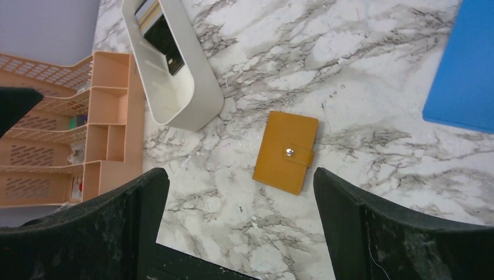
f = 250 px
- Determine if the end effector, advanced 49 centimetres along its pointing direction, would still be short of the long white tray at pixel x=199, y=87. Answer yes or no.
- No
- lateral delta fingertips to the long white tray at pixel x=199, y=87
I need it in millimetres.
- I'd say 68 millimetres left.
